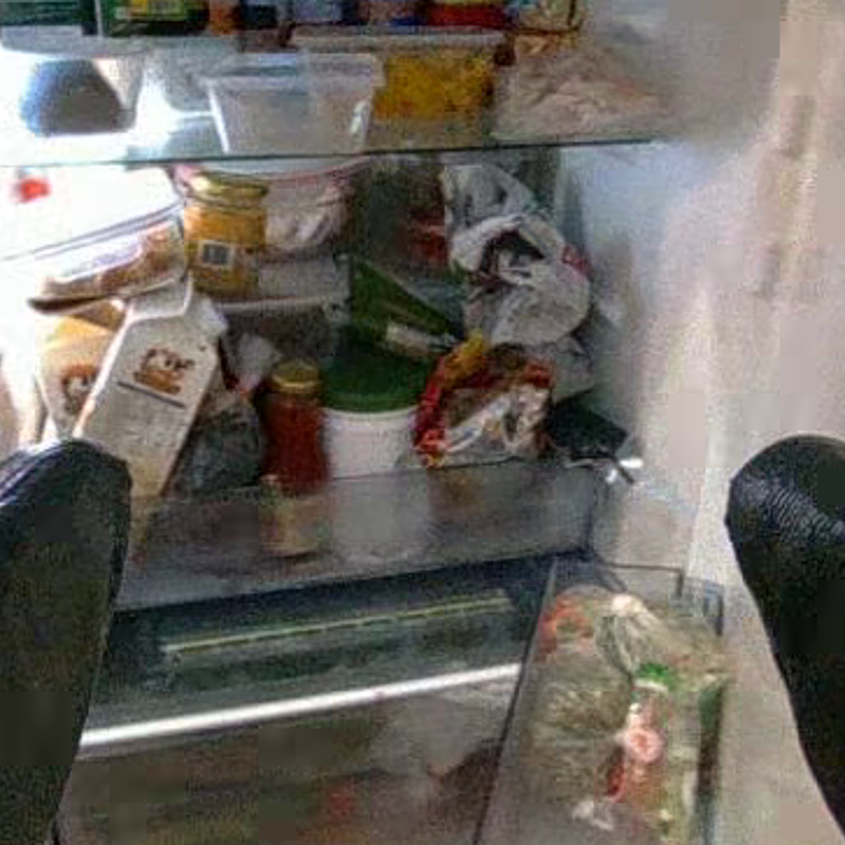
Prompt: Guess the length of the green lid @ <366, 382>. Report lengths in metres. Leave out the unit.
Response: 0.073

